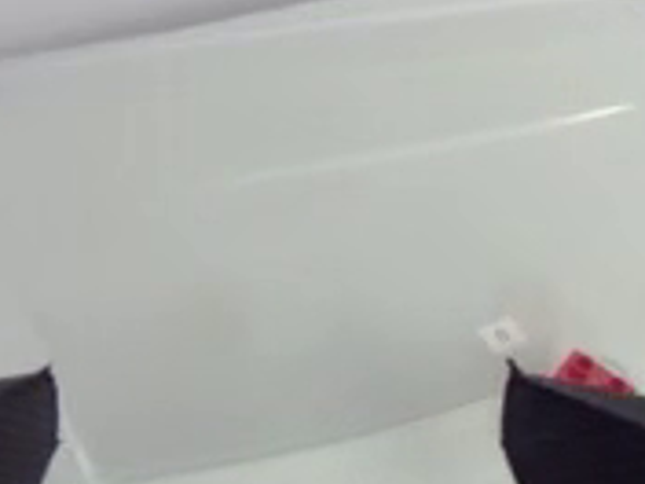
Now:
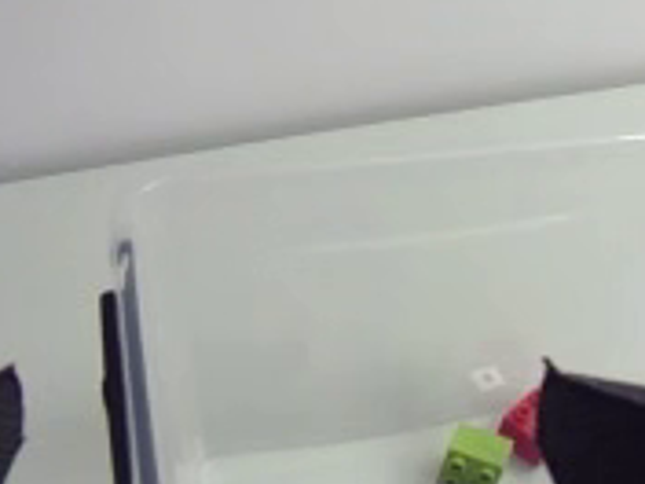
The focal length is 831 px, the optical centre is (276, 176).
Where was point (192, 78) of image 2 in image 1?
out of view
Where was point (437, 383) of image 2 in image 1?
[439, 355]
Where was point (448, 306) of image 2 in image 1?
[454, 249]
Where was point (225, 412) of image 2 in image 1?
[136, 420]
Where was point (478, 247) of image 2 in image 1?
[497, 158]
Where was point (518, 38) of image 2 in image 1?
out of view
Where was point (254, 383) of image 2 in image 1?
[166, 384]
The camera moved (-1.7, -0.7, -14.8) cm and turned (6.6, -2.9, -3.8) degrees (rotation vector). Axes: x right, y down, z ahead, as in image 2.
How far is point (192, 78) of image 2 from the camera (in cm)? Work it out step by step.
Same point in image 1: out of view, so can't triangulate
Estimated depth: about 62.7 cm
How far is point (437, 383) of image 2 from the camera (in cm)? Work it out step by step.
Same point in image 1: (439, 355)
Lens distortion: too large to triangulate
Estimated depth: about 43.9 cm
